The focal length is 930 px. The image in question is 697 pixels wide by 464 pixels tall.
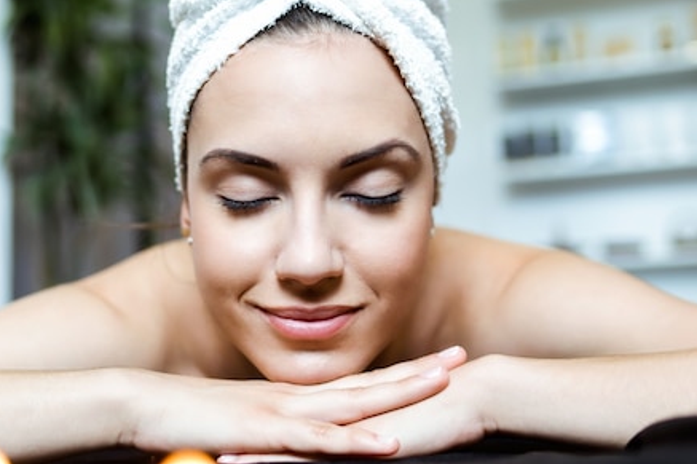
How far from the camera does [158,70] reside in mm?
4321

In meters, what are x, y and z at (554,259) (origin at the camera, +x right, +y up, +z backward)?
(0.32, -0.04, -1.46)

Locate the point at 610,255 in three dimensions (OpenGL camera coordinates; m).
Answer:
(1.17, -0.11, -4.21)

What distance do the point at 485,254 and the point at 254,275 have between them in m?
0.52

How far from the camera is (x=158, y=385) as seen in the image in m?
1.03

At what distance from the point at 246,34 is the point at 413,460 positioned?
61cm

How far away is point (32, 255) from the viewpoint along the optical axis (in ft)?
13.3

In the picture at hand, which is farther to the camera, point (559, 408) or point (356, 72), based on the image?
point (356, 72)

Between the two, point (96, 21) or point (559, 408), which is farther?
point (96, 21)

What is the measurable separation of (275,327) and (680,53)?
11.5ft

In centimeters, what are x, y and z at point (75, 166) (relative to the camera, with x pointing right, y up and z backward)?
(-108, 26, -365)

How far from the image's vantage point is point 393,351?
1523 millimetres

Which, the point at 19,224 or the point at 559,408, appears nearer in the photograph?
the point at 559,408

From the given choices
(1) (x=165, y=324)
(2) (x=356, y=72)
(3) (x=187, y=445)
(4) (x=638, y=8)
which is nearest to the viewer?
(3) (x=187, y=445)

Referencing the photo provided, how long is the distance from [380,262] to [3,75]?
94.9 inches

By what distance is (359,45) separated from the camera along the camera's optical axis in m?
1.21

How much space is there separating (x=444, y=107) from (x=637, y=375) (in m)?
0.51

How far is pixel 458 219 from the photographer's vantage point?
457 cm

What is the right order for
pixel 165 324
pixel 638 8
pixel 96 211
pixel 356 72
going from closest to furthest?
1. pixel 356 72
2. pixel 165 324
3. pixel 96 211
4. pixel 638 8

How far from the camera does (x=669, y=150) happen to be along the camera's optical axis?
4212mm

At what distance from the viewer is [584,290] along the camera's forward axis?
1.37 m

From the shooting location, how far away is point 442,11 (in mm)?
1386

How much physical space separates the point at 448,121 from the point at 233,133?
375 mm
